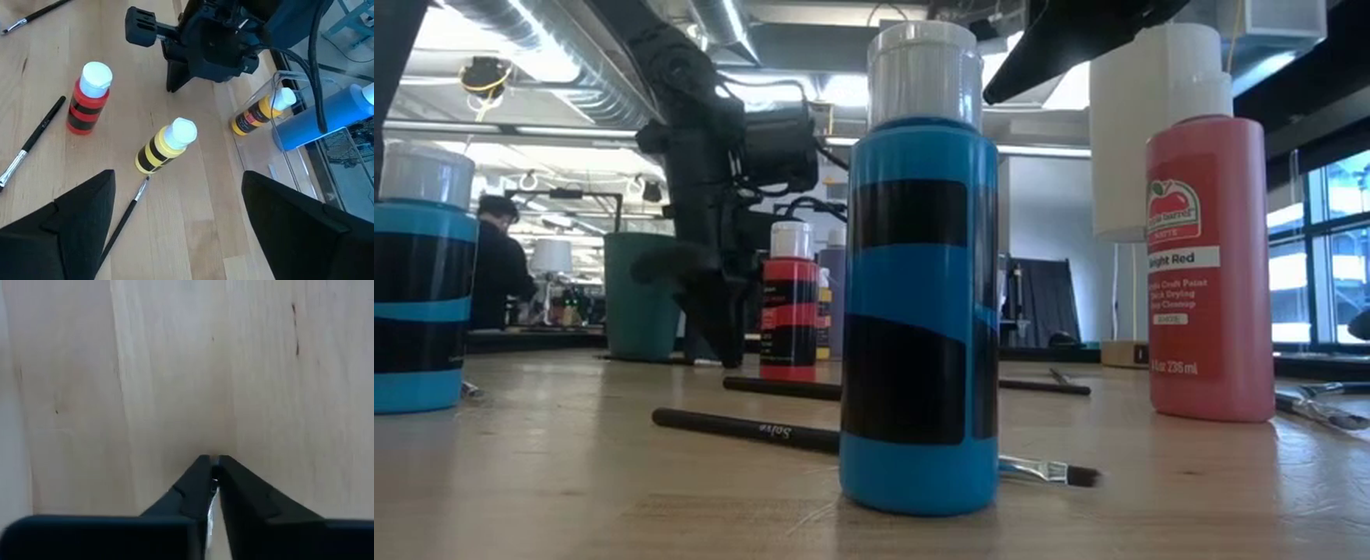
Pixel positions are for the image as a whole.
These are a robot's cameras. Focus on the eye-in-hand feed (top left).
**The yellow bottle @ <261, 112>, length end to end (cm)? A rough figure will do.**
My estimate is 10 cm.

**Looking at the picture, what's the actual width of the yellow bottle @ <261, 112> (cm)? A rough figure will do.**
Looks like 3 cm.

**How far away does the yellow bottle @ <261, 112> sit from the point where this was shot (cm)? A rough figure will do.**
Roughly 36 cm from the viewpoint.

**distance from the yellow bottle @ <261, 112> to the brush handle @ <120, 226> (cm)? A rough figure will do.**
roughly 25 cm

